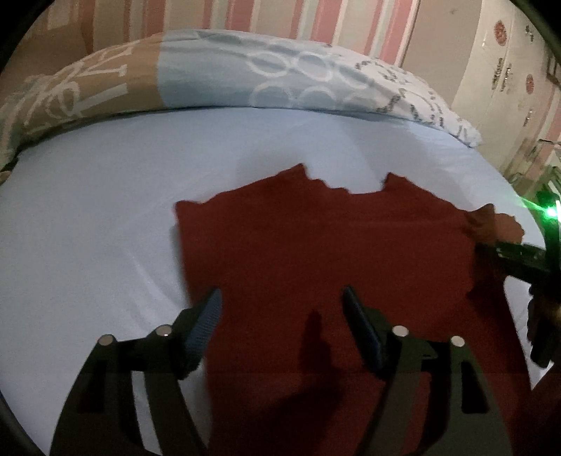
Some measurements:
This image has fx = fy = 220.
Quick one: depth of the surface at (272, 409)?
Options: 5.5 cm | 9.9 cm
9.9 cm
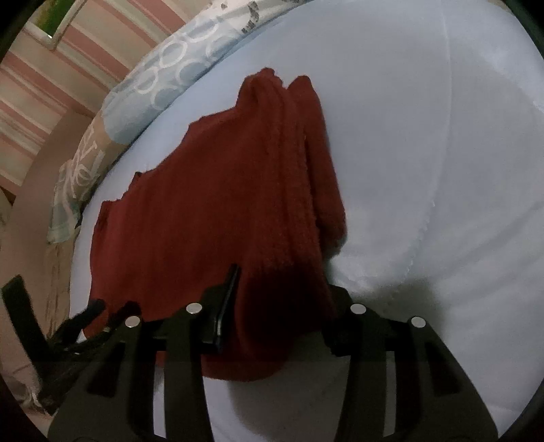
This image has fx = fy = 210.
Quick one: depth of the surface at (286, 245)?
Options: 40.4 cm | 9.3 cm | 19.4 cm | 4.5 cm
9.3 cm
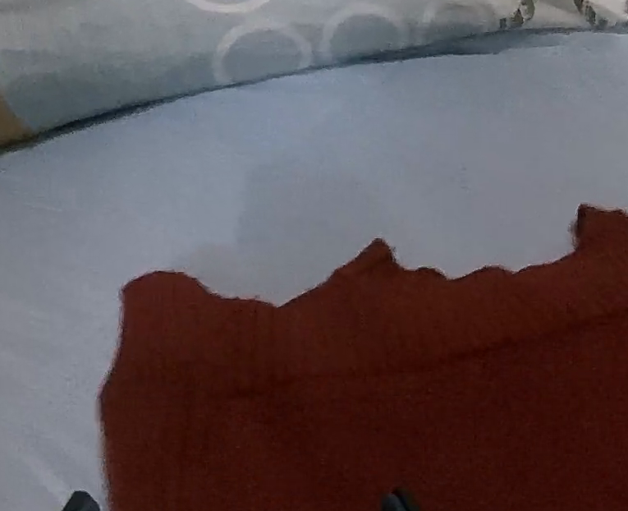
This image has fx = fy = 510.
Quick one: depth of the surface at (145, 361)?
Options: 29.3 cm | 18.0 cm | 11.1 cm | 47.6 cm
18.0 cm
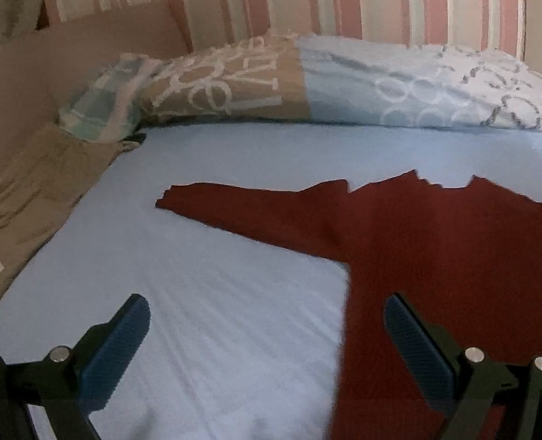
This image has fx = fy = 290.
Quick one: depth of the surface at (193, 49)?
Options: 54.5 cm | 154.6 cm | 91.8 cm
154.6 cm
